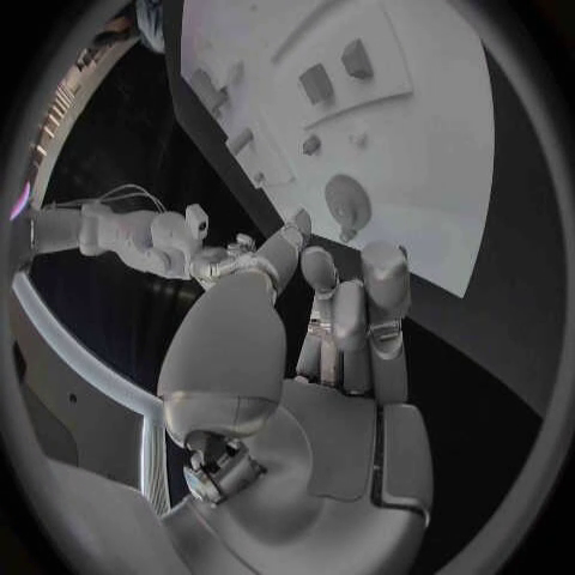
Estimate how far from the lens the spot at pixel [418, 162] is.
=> about 88mm
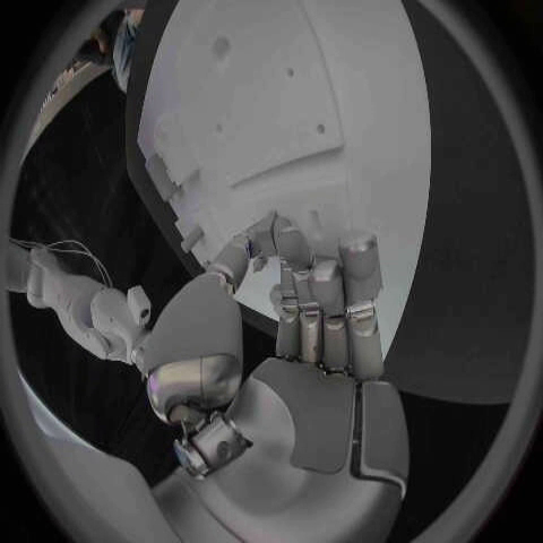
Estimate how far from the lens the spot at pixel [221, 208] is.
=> about 178mm
